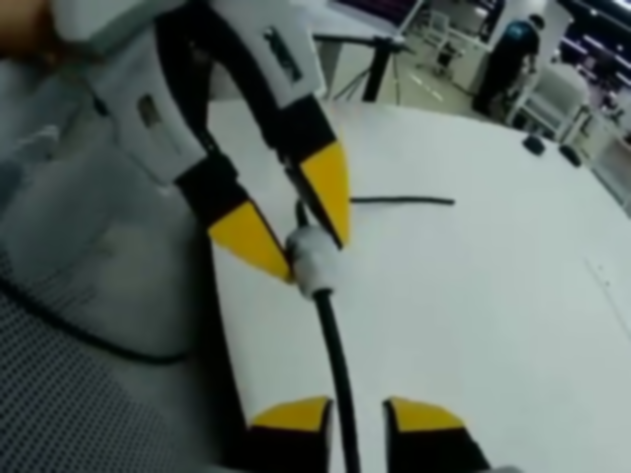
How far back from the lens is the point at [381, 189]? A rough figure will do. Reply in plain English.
The distance from the camera to the point at [381, 189] is 40 cm.
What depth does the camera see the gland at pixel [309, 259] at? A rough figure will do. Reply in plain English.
The estimated depth of the gland at pixel [309, 259] from the camera is 12 cm.
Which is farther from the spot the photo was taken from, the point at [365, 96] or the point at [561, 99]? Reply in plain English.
From the camera's viewpoint, the farther of the point at [365, 96] and the point at [561, 99] is the point at [561, 99].
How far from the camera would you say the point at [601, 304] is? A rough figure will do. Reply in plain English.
The distance between the lens and the point at [601, 304] is 33 cm.
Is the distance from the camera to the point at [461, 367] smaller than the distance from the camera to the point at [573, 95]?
yes
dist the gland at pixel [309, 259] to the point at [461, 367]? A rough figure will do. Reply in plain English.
distance from the gland at pixel [309, 259] to the point at [461, 367] is roughly 21 cm
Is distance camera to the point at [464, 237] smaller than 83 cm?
yes
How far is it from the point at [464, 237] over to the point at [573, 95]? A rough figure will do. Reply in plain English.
The vector from the point at [464, 237] to the point at [573, 95] has a length of 250 cm.
